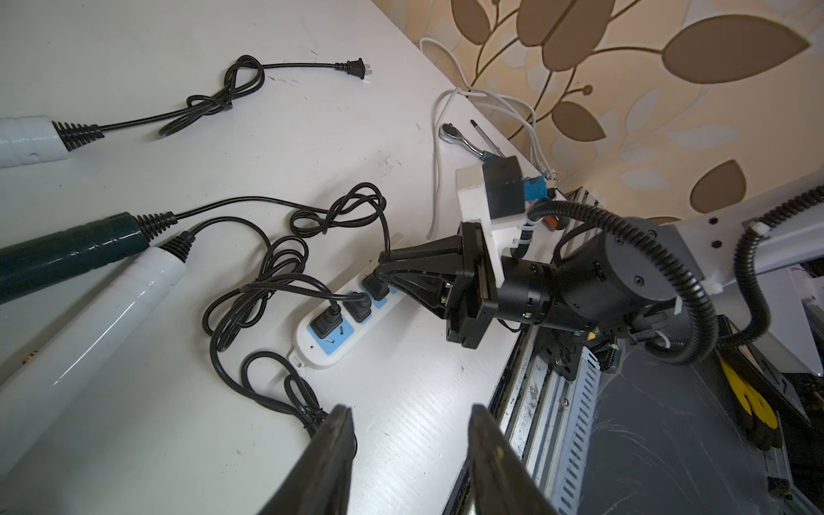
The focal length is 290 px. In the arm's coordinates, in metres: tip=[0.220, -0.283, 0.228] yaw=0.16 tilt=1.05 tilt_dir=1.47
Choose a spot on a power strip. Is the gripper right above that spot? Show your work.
Power strip: at (318, 357)
Spot straight below the gripper: (317, 428)
Error right in the picture ~ -0.010 m
Error up in the picture ~ 0.054 m
Picture right, in the arm's axes = (cos(yaw), sin(yaw)) = (cos(0.16), sin(0.16)) = (0.987, 0.159)
Picture up, in the arm's axes = (-sin(yaw), cos(yaw)) = (-0.159, 0.987)
Move = error right * picture right + error up * picture up = -0.010 * (0.987, 0.159) + 0.054 * (-0.159, 0.987) = (-0.018, 0.052) m
Goal = tip + move = (0.220, -0.283) + (-0.018, 0.052) = (0.202, -0.231) m
Length of the move = sqrt((-0.018)**2 + 0.052**2) = 0.055 m
Lined up (within 0.02 m)? 0.055 >= 0.02, so no
